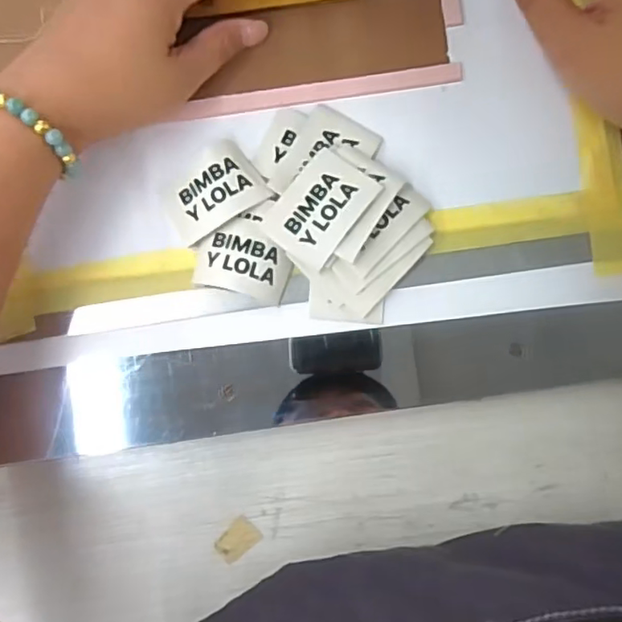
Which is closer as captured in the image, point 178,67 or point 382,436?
point 178,67

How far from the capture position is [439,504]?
32.8 centimetres

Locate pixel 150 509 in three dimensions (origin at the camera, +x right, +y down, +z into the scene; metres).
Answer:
(-0.093, 0.116, 0.328)

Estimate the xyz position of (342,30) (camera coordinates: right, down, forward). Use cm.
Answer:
(1.8, -15.8, 33.0)

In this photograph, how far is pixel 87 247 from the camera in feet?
1.052

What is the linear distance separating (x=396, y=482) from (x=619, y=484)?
125mm

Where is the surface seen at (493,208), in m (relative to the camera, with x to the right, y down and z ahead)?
(0.100, -0.056, 0.321)

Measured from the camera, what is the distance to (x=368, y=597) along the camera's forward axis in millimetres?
220

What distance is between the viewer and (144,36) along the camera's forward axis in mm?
278

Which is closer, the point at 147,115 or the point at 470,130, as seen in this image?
the point at 147,115

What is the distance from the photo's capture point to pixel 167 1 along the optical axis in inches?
11.03

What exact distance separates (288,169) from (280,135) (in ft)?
0.069

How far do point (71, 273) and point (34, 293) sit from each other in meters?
0.022

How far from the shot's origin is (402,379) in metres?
0.636

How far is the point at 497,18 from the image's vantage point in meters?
0.325

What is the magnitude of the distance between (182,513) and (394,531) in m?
0.123

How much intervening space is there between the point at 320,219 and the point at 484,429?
0.153 m

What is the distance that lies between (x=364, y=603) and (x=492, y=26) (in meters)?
0.300

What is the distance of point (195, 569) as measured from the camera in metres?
0.325

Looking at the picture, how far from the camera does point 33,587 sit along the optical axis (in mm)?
322
